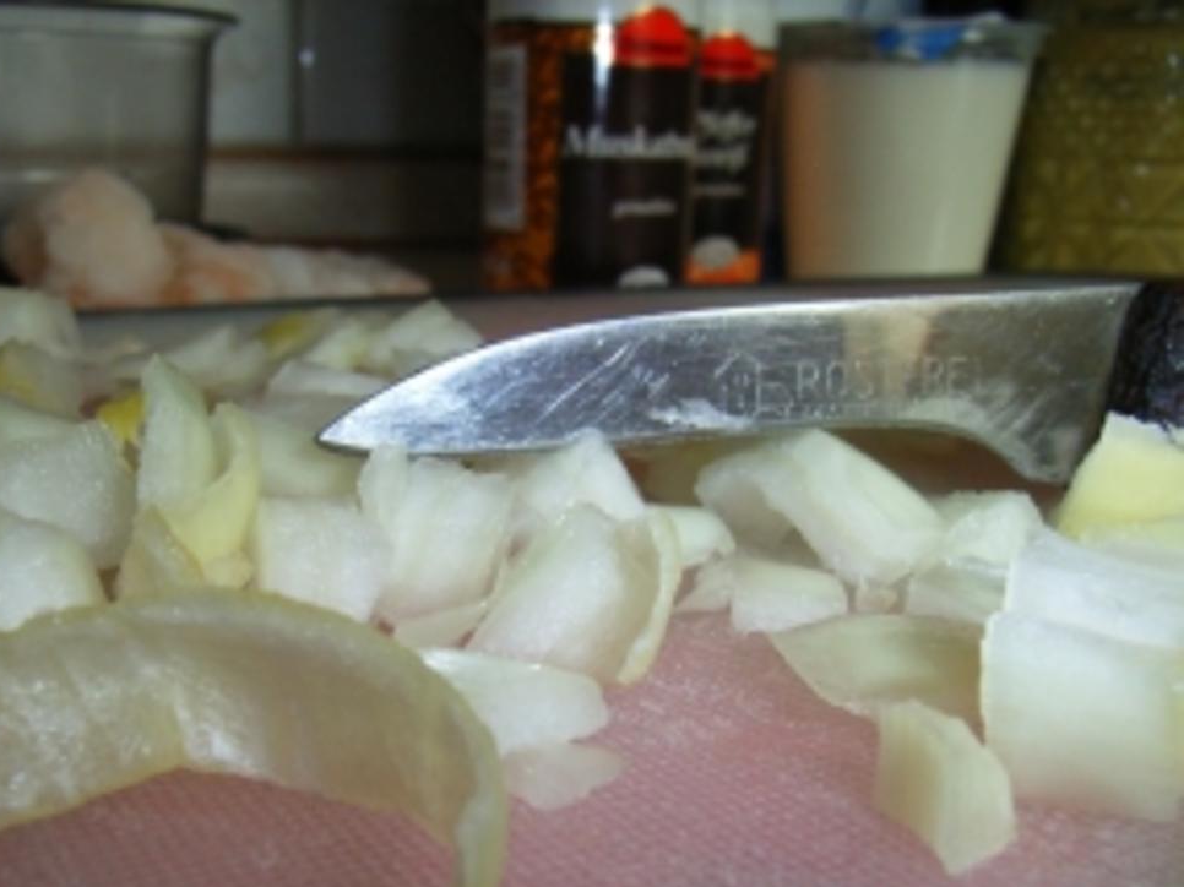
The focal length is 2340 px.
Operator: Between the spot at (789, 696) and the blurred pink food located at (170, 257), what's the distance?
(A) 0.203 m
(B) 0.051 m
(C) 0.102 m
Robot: A
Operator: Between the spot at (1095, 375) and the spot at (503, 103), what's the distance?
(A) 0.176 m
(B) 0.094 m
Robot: A
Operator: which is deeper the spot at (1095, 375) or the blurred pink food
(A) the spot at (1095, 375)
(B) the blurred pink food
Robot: B
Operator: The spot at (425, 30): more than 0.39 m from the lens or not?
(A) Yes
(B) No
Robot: A
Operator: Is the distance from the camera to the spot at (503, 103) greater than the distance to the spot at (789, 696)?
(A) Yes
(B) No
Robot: A
